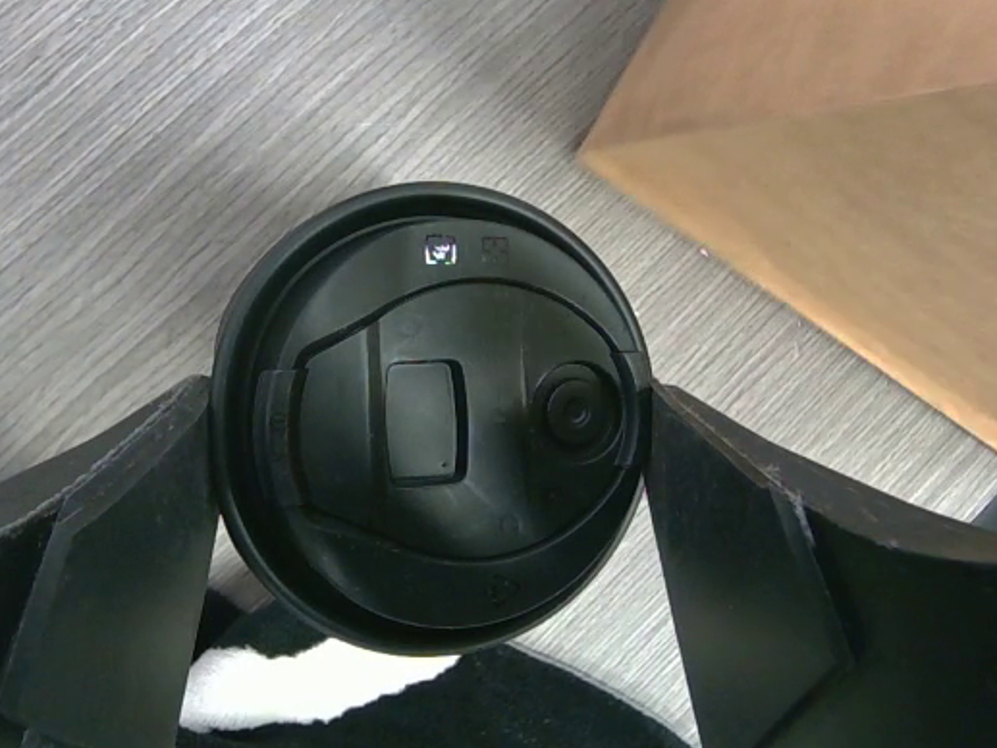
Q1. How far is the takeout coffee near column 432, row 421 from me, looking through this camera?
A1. Close to 0.130 m.

